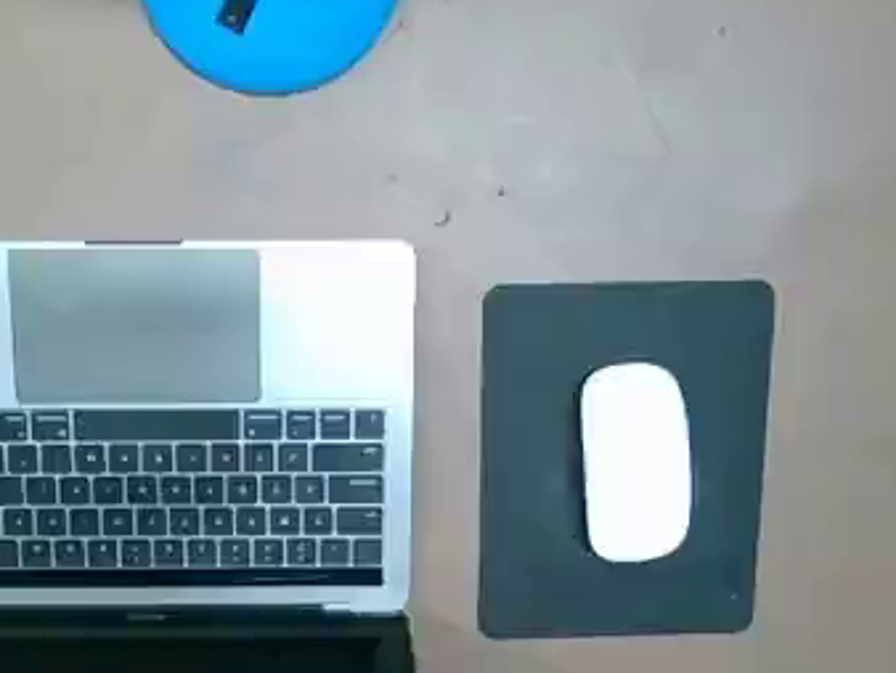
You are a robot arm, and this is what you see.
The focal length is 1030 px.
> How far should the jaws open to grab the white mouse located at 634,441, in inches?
2.3 inches
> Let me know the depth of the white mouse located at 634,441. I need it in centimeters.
56.1 centimeters
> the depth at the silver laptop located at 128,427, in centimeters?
57.4 centimeters
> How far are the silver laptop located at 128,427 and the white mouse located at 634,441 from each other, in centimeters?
28.0 centimeters
